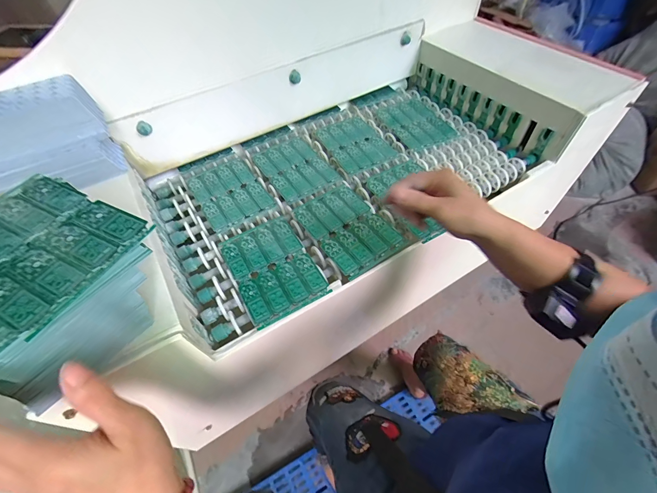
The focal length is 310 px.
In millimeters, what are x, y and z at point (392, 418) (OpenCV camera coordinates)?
(121, 324, 590)

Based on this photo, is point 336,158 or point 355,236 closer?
point 355,236

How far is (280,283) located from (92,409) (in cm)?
28.3

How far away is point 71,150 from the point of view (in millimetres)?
449

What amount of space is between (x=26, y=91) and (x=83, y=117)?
8.5cm

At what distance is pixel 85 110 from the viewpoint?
16.78 inches

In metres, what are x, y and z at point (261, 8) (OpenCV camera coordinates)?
(-0.210, -0.744, 0.977)

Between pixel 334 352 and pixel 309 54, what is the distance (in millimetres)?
933

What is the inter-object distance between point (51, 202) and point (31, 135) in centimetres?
20.0

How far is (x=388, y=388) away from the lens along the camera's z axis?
4.139 feet

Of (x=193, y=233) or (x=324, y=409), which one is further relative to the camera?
(x=324, y=409)

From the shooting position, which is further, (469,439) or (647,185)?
(647,185)

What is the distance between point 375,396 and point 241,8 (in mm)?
1453

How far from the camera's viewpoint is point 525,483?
25.3 cm

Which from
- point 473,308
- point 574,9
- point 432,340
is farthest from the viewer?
point 574,9

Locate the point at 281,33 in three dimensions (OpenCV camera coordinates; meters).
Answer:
(-0.155, -0.703, 1.033)

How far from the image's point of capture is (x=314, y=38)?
3.355 feet

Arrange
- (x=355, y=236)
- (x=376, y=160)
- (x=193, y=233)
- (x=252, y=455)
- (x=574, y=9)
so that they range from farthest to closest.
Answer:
(x=574, y=9) > (x=252, y=455) > (x=376, y=160) > (x=193, y=233) > (x=355, y=236)

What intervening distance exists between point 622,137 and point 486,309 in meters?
1.118

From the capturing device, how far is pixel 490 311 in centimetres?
140.6

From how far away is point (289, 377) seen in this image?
2.224 feet

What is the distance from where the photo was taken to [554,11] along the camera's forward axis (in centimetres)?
161.4

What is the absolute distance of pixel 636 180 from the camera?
165.6cm
